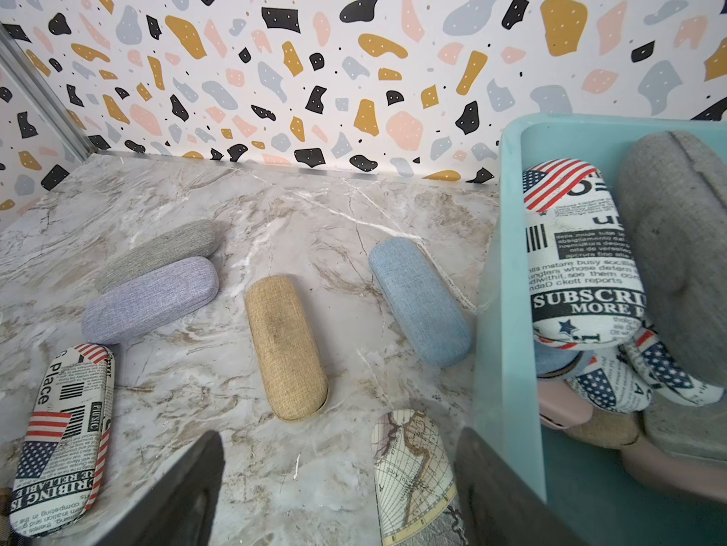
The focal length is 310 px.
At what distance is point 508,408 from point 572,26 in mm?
420

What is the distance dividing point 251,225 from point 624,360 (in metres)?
0.44

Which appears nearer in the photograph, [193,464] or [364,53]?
[193,464]

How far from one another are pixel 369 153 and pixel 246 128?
0.744 feet

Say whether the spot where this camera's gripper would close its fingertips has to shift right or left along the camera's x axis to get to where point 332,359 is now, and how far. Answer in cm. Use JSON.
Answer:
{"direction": "left", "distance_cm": 2.8}

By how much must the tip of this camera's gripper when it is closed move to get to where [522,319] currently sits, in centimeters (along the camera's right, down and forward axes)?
(8.4, -2.9, 6.0)

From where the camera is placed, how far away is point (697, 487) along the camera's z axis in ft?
0.72

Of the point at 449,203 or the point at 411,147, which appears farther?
the point at 411,147

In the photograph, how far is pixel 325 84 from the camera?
17.96 inches

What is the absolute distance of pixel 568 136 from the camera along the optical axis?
0.26m

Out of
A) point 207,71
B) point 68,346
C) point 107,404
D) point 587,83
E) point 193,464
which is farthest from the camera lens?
point 207,71

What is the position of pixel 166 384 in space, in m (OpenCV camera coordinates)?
(-0.216, 0.114, 0.318)

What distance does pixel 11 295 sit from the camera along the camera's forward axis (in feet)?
1.30

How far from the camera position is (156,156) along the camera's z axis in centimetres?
60.7

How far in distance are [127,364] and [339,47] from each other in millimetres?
462

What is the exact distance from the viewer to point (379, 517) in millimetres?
228

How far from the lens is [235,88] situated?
0.48m

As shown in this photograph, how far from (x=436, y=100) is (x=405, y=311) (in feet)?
0.98

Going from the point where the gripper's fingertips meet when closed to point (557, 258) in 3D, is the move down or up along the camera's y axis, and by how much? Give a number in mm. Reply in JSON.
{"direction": "up", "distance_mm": 59}

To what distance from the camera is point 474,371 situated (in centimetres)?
30.3

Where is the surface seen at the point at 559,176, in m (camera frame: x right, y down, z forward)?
(0.150, -0.070, 0.249)

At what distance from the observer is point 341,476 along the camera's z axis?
0.27 meters

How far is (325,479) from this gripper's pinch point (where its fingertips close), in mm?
211

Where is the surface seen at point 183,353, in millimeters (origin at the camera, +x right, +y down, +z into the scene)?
(-210, 87, 338)

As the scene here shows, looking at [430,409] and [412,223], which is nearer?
[430,409]

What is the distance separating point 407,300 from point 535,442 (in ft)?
0.68

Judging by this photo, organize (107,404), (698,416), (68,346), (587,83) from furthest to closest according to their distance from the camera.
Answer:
(587,83) → (68,346) → (107,404) → (698,416)
